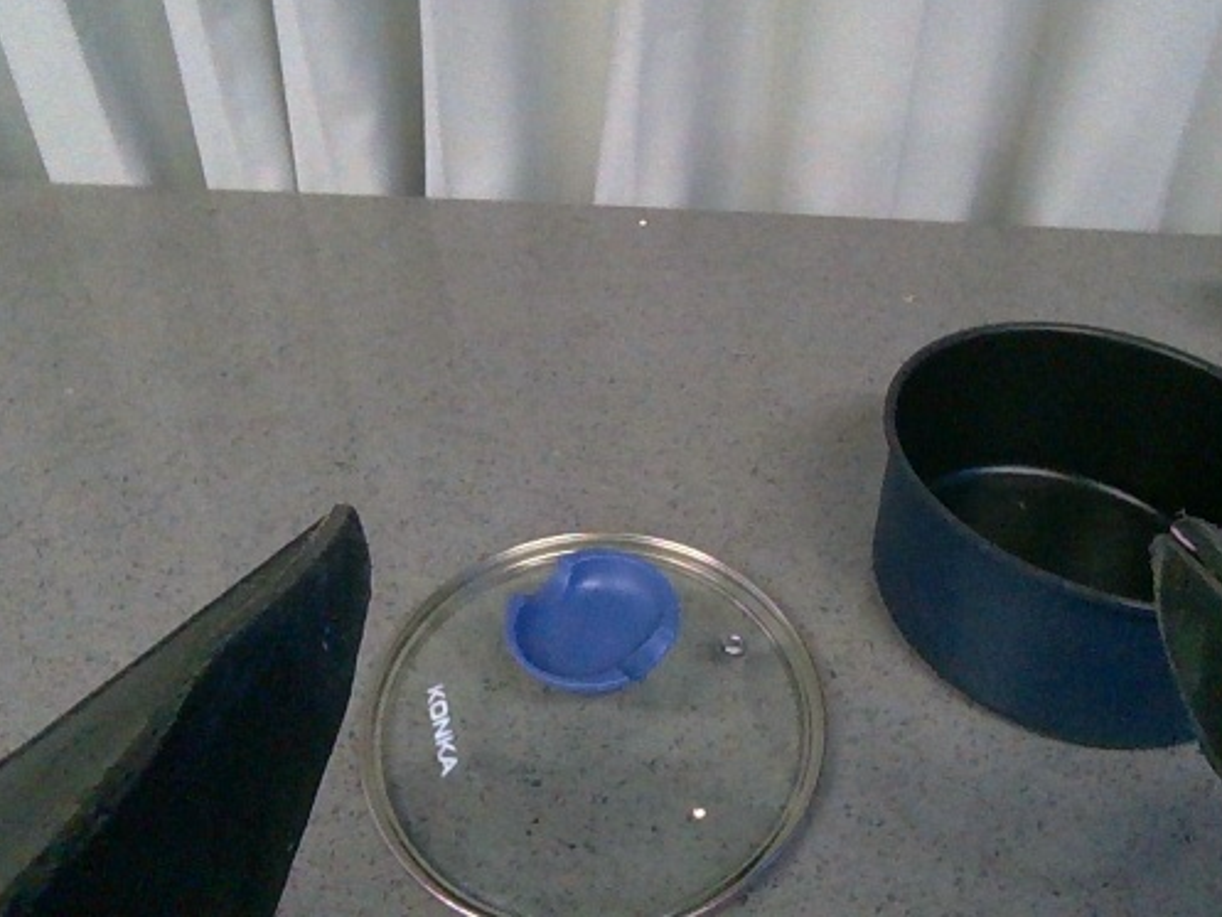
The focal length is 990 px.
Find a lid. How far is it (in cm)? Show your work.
Pixel: (529, 795)
Edge pixels: (370, 725), (824, 725)
Size in the image = 824 - 370 = 454 px
Real size ~ 16.2 cm
Distance = focal length * real size / size in the image = 990 * 16.2 / 454 = 35.3 cm
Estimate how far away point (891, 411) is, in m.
0.387
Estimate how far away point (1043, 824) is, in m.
0.324
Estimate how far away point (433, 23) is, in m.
0.673
